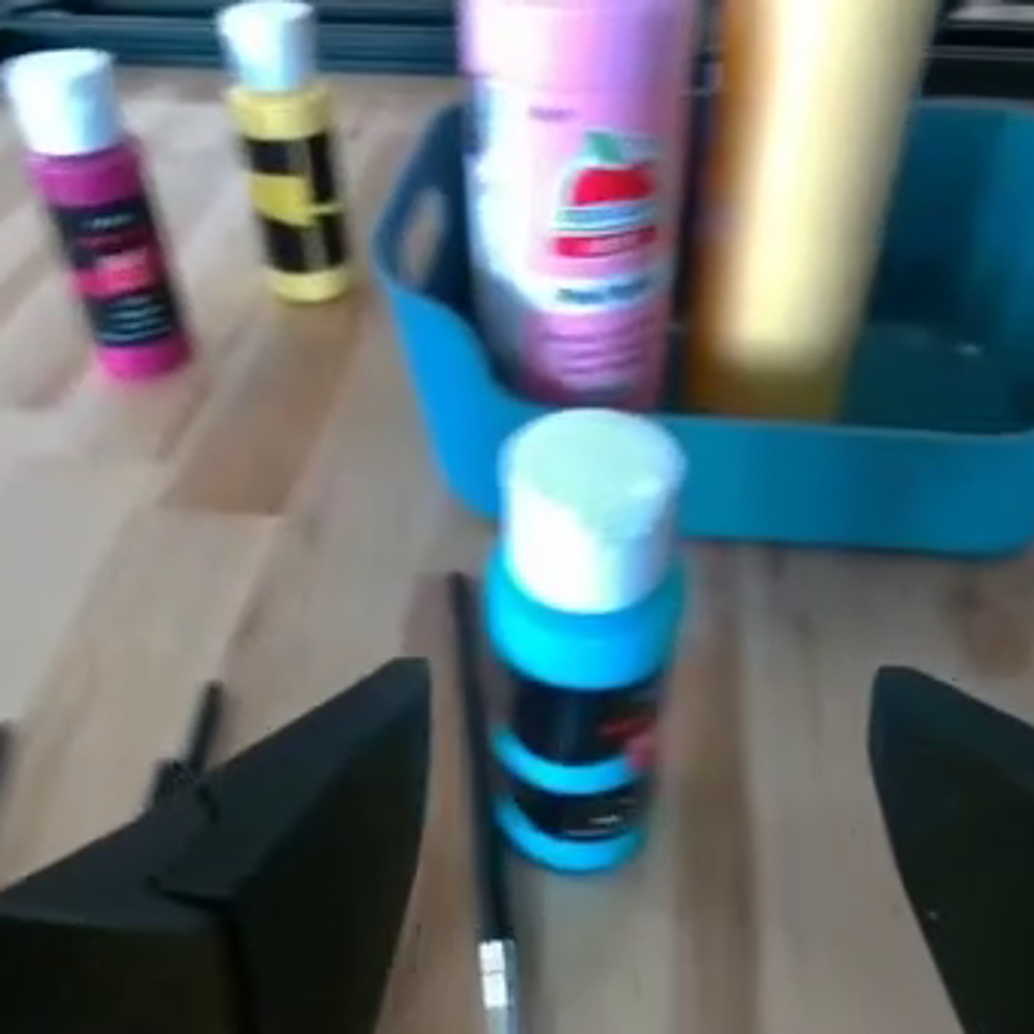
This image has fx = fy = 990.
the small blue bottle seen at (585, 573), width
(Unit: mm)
31 millimeters wide.
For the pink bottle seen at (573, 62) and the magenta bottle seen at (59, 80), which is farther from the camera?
The magenta bottle is the more distant one.
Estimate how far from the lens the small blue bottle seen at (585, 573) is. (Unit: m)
Maybe 0.151 meters.
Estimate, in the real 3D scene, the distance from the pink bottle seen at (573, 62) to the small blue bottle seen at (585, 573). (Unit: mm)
Best guess: 114 millimeters.
